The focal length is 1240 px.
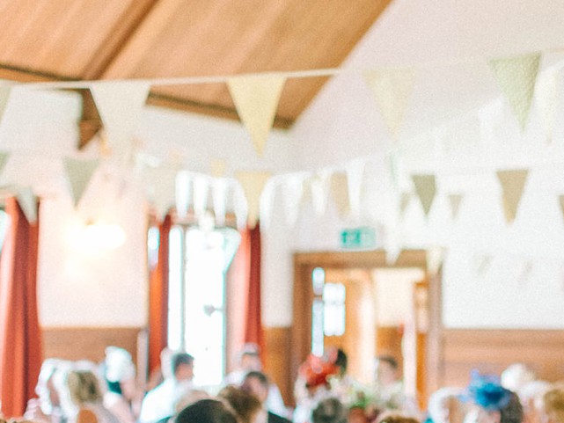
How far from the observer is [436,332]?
1183 cm

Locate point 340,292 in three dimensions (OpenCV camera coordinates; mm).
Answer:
(663, 923, 14122)

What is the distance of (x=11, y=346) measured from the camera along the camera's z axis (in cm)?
1007

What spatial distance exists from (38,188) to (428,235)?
3.72 m

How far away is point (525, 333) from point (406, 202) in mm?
1707

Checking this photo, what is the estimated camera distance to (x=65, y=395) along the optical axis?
7.04 metres

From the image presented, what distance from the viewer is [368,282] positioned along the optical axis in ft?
53.8

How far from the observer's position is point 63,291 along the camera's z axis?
1069 centimetres

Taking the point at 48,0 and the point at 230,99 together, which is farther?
the point at 230,99

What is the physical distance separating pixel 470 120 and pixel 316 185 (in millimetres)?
1485

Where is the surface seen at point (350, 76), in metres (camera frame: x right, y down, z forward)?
(0.68, -1.33, 12.31)

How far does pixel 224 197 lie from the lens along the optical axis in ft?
39.2

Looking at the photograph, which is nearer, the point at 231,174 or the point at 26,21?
the point at 26,21

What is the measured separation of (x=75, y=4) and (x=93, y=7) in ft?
0.60

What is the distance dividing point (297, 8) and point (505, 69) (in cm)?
627

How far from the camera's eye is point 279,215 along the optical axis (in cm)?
1286

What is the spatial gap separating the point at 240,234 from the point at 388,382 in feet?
11.4

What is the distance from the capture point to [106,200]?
36.3ft

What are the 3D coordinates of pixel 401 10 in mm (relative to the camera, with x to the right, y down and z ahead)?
(1167, -1940, 12169)

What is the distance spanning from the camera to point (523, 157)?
11.4m
